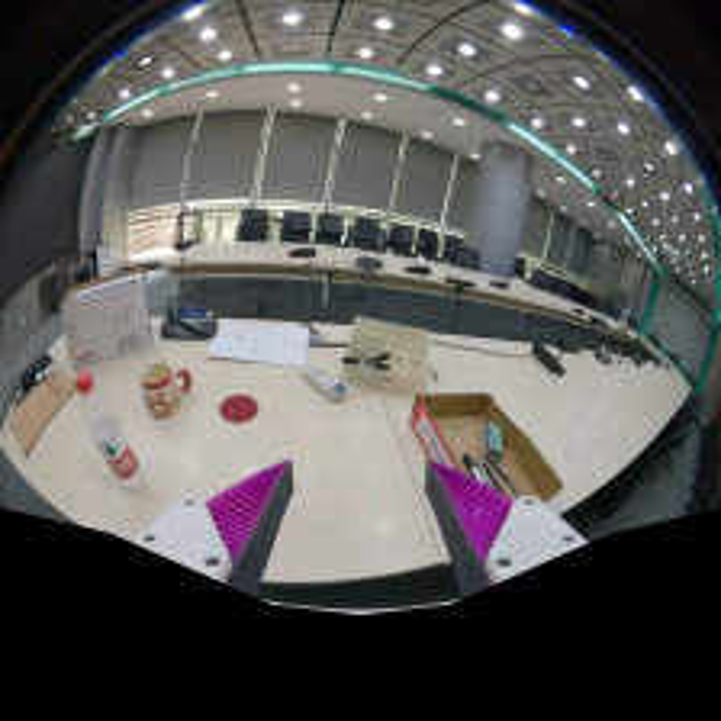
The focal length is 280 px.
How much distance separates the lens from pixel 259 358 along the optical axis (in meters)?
0.743

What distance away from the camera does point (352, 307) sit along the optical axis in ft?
7.648

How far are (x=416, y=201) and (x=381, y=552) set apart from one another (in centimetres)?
627.3

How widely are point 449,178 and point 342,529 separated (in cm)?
674.2

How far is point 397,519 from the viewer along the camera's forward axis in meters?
0.412

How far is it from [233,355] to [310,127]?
523.2 cm

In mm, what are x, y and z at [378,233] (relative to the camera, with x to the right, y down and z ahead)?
(299, -2363, 4929)

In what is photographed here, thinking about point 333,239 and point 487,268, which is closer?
point 487,268

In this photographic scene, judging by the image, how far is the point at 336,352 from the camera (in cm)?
86.0

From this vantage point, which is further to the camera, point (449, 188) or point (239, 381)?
point (449, 188)

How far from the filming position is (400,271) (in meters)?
2.085

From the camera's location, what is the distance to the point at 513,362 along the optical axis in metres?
1.040

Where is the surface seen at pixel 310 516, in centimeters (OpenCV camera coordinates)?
(-8.3, 25.2, 39.4)

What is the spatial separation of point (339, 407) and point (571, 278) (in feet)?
34.566

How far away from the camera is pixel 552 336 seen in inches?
131.63

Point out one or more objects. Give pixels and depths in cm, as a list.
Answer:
- table (355, 452): 53.6 cm

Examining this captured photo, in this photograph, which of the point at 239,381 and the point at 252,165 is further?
the point at 252,165

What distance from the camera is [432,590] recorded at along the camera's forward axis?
0.944 metres
